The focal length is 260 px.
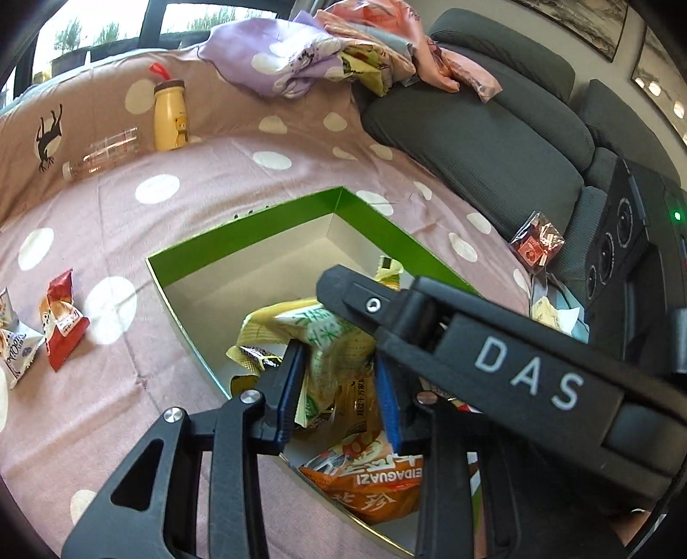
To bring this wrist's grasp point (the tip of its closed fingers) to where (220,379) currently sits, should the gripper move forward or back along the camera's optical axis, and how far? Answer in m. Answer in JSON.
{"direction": "forward", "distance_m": 0.037}

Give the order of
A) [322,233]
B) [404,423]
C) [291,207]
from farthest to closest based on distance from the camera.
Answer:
1. [322,233]
2. [291,207]
3. [404,423]

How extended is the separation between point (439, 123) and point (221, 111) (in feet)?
1.75

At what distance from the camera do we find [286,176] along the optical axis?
371 millimetres

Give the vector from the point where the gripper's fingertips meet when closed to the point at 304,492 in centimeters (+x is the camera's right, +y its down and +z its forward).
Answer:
(-2.6, 10.5, 0.2)

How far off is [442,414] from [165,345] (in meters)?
0.20

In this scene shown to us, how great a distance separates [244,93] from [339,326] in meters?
0.54

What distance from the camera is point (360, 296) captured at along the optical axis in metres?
0.09

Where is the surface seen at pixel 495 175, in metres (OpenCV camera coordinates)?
(0.380, -0.265, 0.544)

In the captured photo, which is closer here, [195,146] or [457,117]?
[195,146]

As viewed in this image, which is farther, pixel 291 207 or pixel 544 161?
pixel 544 161

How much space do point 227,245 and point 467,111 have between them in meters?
0.71

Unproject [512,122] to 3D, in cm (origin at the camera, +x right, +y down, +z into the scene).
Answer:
(47.5, -44.5, 52.7)

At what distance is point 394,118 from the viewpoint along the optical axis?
0.63m

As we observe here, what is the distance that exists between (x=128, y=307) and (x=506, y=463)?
263 millimetres

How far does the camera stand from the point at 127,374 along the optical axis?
0.457 ft

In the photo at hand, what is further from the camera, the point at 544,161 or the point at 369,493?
the point at 544,161

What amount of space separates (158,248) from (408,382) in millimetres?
258

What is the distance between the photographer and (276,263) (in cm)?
25.4

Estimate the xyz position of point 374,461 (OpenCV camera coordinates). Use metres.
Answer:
(0.015, 0.087, 0.105)

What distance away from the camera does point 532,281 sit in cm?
48.4

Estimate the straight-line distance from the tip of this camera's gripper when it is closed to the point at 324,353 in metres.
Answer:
0.03

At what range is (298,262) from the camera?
0.871 ft

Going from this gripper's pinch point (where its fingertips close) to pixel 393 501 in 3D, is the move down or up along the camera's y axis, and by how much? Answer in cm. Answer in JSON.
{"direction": "down", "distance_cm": 6.3}

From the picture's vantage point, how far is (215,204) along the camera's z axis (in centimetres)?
28.1

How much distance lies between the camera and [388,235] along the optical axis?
0.25 m

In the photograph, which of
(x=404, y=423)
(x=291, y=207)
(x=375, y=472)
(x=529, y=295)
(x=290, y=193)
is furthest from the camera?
(x=529, y=295)
